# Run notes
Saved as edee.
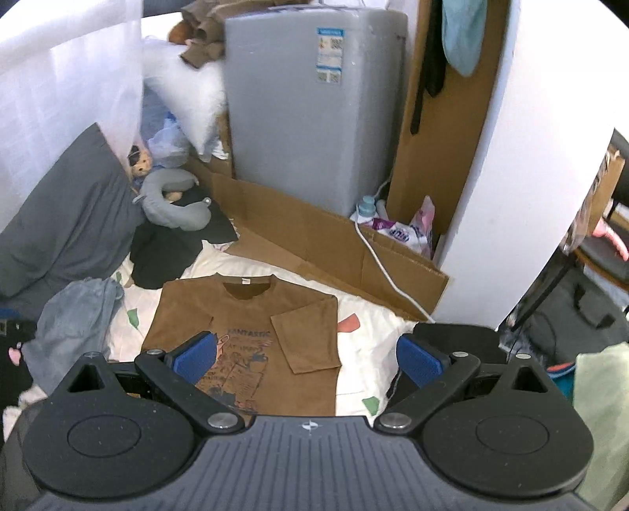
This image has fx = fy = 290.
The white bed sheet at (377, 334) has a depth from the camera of 80.2 centimetres.
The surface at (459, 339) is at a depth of 66.5 centimetres.
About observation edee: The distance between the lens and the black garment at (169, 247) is 89.3 centimetres.
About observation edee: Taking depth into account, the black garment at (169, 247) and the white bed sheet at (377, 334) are 71.8 centimetres apart.
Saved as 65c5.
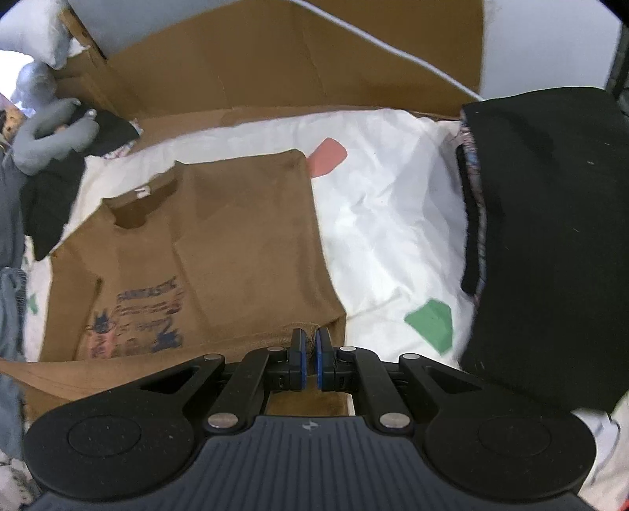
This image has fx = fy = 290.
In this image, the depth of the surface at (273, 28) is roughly 32.2 centimetres.
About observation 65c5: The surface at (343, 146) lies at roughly 36.8 centimetres from the camera.
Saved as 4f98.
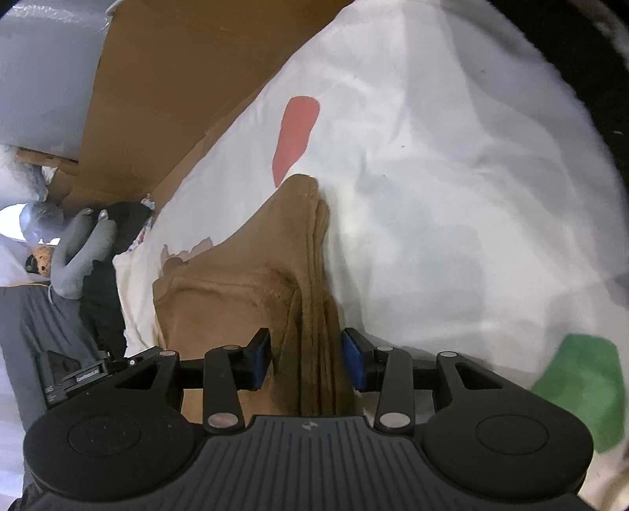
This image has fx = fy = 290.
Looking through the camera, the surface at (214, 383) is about 7.2 centimetres away.
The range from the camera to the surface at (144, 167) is 48.0 centimetres.
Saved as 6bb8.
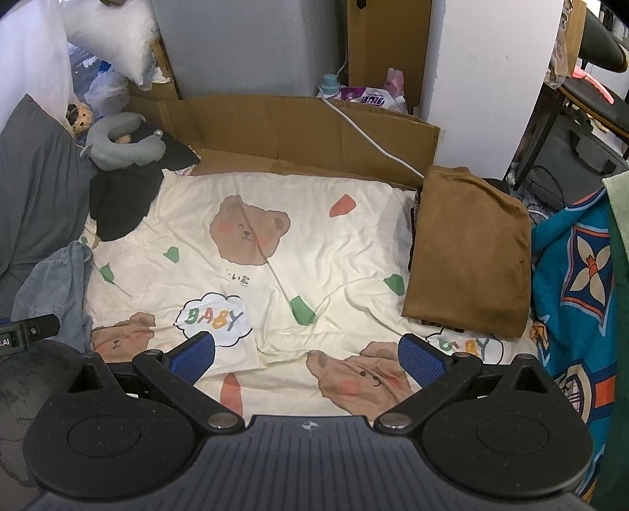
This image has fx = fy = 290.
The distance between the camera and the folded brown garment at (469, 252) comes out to 51.6 centimetres.
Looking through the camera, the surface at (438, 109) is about 54.4 centimetres away.
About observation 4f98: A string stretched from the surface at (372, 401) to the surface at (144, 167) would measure 56.9 centimetres.
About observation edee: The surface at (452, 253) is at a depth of 66.0 centimetres.
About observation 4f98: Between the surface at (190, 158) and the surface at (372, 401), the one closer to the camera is the surface at (372, 401).
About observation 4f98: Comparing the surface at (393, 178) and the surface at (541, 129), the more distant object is the surface at (393, 178).
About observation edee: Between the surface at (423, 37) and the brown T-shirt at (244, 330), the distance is 99.0 centimetres.
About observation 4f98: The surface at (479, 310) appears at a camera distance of 10.0 centimetres.
